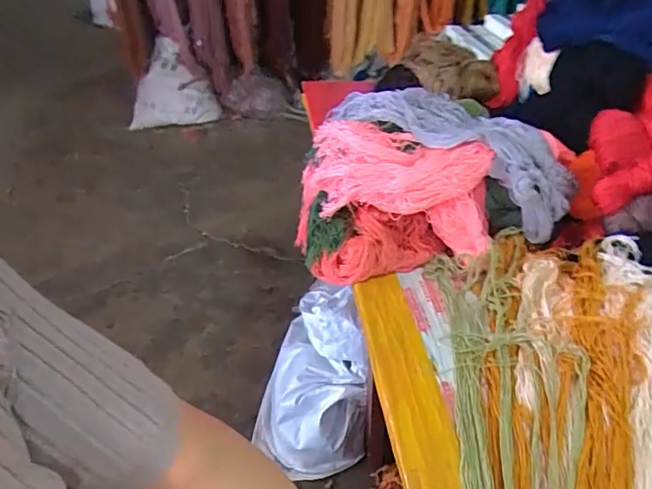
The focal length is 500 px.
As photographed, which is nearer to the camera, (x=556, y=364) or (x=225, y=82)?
(x=556, y=364)

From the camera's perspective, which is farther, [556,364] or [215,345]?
[215,345]

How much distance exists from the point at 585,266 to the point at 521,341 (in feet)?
0.443

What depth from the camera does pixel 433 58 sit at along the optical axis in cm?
112.9

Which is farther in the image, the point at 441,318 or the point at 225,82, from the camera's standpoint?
the point at 225,82

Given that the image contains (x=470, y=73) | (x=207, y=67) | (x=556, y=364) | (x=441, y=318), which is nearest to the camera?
(x=556, y=364)

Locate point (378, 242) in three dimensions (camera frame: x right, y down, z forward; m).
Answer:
(0.074, -0.002, 0.681)

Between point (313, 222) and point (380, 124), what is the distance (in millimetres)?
177

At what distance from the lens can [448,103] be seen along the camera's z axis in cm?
75.9

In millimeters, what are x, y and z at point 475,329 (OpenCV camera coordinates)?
(186, 105, 600)

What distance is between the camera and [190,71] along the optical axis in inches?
92.11

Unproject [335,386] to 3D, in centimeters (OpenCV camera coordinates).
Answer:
(2.2, 29.0, 102.4)

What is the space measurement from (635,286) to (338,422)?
2.159 feet

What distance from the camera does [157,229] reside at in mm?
1937

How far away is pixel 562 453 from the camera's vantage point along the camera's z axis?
0.439 metres

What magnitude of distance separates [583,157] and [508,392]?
43.9cm

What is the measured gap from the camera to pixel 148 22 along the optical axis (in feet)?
7.635

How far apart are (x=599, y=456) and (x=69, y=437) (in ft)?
1.367

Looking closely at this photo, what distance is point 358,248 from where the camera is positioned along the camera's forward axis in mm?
671

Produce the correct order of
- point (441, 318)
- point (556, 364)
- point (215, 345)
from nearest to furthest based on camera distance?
point (556, 364), point (441, 318), point (215, 345)

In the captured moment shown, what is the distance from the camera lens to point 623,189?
639 mm

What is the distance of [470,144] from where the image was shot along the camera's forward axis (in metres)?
0.698

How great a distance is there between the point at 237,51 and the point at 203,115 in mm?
325
